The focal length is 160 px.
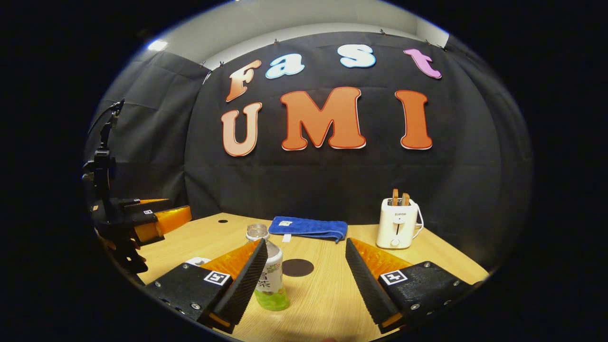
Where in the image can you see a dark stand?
[102,156]

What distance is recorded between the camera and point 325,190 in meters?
0.622

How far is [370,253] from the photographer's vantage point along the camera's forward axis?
104mm

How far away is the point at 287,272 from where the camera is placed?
319 millimetres

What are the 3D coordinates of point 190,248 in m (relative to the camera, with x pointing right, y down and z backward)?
(-0.409, 0.295, -0.362)

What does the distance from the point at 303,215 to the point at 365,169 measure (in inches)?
13.73

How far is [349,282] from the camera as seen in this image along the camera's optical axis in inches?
10.14

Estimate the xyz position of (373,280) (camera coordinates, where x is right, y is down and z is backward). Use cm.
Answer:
(4.2, 7.4, -6.5)

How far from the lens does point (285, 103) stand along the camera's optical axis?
24.61 inches

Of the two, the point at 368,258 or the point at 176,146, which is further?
the point at 176,146

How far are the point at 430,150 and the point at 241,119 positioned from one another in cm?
91.0

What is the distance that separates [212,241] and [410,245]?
27.89 inches

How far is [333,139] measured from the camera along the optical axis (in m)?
0.578

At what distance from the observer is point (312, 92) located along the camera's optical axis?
0.589 m

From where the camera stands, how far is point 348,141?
0.561 meters

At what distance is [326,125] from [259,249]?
56.6cm

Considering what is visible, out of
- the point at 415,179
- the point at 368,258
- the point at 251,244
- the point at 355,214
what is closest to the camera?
the point at 368,258

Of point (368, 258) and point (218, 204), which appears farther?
point (218, 204)
